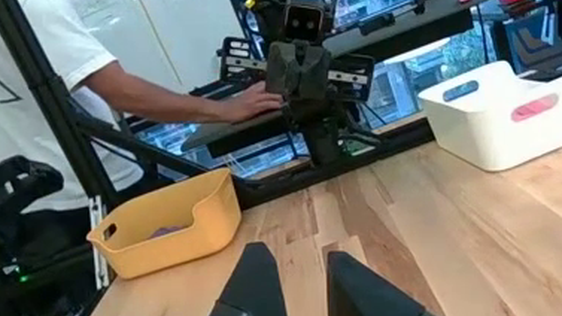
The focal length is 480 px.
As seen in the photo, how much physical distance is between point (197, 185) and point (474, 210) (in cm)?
42.0

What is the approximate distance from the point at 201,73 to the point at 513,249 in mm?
3118

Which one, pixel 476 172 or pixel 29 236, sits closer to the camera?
pixel 476 172

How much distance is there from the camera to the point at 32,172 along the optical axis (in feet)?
2.594

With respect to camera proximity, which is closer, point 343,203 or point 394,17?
point 343,203

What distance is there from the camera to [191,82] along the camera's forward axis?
3385 millimetres

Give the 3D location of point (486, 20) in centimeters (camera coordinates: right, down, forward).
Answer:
(102.6, -68.6, 243.8)

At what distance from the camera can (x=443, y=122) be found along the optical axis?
64.8 centimetres

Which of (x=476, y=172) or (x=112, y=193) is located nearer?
(x=476, y=172)

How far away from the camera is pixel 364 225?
0.563m

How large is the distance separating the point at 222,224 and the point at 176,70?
2858mm

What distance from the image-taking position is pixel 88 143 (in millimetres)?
758

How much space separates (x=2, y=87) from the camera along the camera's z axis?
0.985 metres

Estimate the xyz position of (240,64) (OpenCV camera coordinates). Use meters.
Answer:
(-0.049, -0.114, 0.605)

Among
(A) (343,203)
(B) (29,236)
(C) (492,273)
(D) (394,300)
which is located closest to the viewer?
(D) (394,300)

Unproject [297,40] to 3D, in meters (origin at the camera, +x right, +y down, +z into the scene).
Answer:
(0.020, -0.142, 0.602)

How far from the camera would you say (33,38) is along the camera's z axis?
721mm

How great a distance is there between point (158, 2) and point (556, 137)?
122.13 inches

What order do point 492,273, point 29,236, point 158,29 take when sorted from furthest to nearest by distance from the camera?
point 158,29 → point 29,236 → point 492,273

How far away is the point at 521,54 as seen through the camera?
3.160 metres

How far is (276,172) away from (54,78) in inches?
15.40

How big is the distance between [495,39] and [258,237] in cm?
234.5

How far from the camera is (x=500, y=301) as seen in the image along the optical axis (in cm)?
35.4
